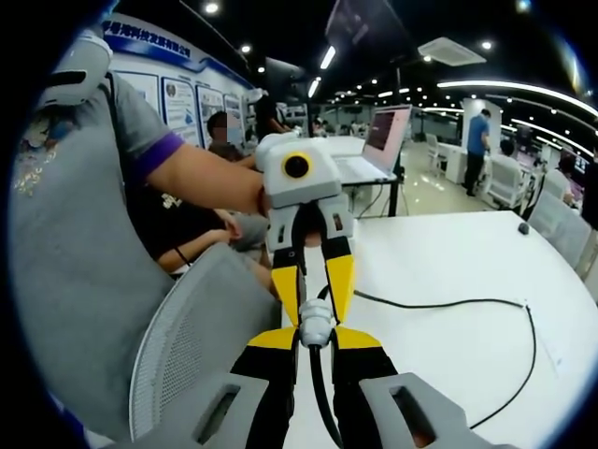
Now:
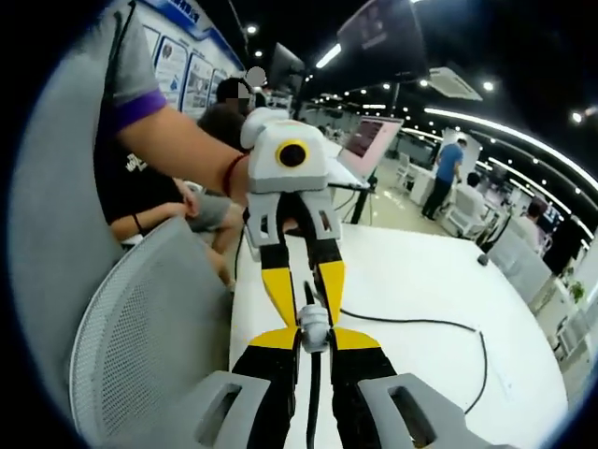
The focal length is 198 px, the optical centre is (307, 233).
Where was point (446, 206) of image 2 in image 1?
[482, 179]
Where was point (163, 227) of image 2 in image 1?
[206, 254]
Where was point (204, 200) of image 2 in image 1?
[245, 221]
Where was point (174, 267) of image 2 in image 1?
[222, 287]
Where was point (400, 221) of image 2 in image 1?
[441, 203]
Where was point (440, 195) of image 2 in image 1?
[475, 169]
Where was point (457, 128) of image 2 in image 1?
[473, 96]
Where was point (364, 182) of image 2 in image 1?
[391, 175]
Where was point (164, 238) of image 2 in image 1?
[210, 263]
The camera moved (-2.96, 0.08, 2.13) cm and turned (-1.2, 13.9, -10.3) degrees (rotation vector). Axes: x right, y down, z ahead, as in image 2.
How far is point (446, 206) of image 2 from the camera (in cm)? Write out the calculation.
Same point in image 1: (482, 179)
Lens distortion: too large to triangulate
Estimated depth ≈ 306.7 cm
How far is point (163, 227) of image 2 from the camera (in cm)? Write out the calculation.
Same point in image 1: (206, 254)
Lens distortion: too large to triangulate
Estimated depth ≈ 22.1 cm
